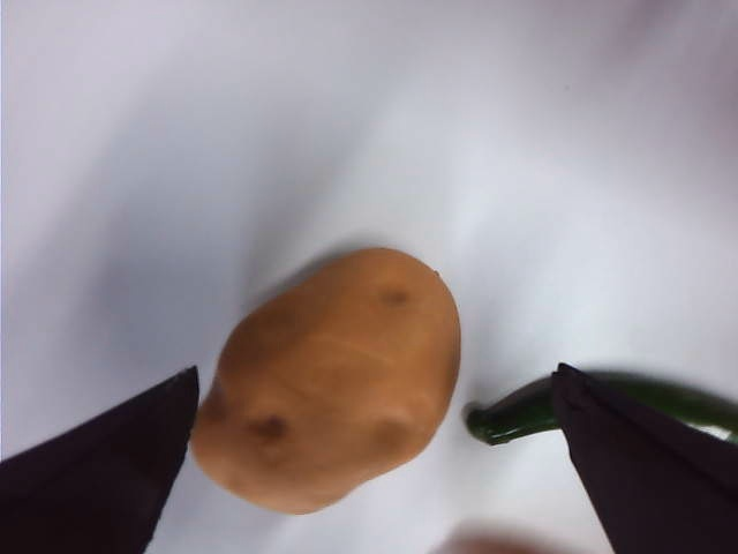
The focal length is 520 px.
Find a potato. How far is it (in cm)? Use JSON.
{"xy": [329, 379], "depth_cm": 14.2}
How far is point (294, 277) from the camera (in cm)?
20.7
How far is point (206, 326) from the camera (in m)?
0.208
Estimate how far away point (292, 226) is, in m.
0.208
